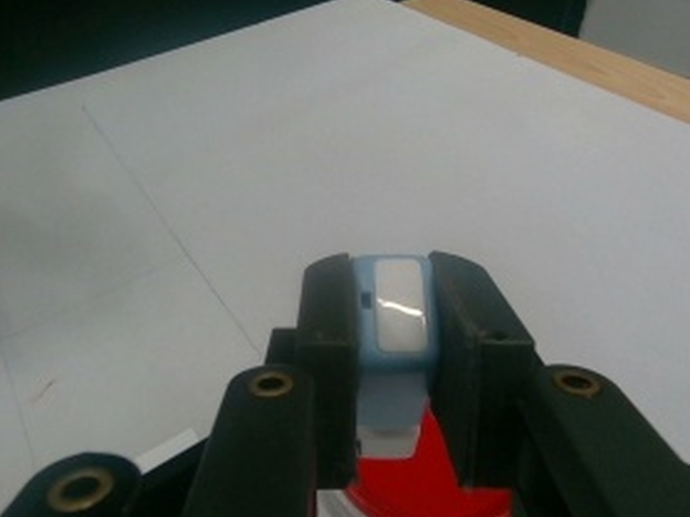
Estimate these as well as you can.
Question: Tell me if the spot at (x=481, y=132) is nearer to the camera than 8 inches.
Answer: no

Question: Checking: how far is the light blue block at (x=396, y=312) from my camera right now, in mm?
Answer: about 90 millimetres

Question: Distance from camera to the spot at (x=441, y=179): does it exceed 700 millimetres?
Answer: no

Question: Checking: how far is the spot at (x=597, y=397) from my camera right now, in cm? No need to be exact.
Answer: about 7 centimetres

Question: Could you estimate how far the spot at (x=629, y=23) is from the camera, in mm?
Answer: about 1519 millimetres

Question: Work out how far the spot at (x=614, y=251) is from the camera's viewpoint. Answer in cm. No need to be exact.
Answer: about 26 centimetres

